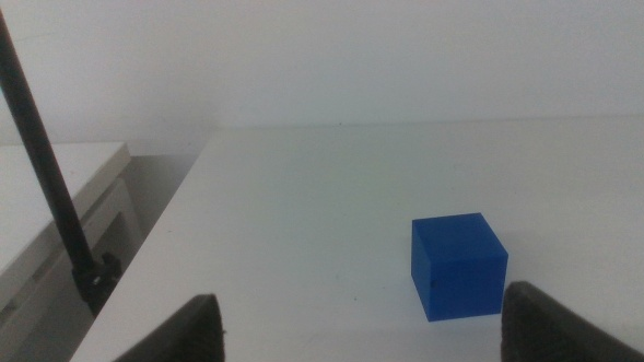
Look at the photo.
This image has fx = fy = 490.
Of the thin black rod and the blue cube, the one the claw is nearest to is the blue cube.
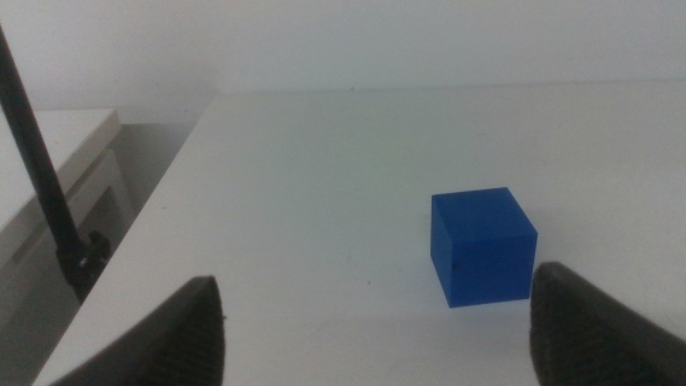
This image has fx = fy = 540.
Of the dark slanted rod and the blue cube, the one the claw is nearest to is the blue cube.
